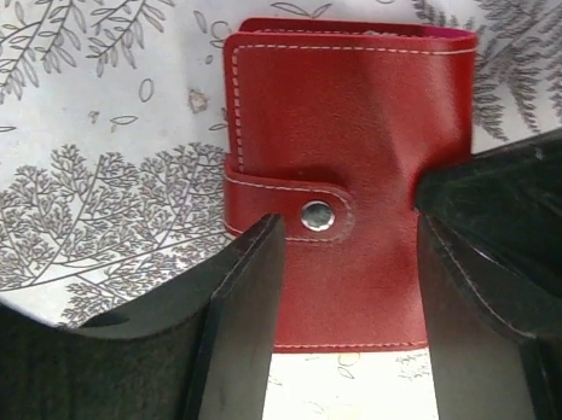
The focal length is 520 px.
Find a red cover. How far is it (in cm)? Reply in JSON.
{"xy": [348, 92], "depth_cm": 14.6}
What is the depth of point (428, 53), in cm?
14.3
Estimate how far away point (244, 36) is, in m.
0.140
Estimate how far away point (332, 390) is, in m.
0.212
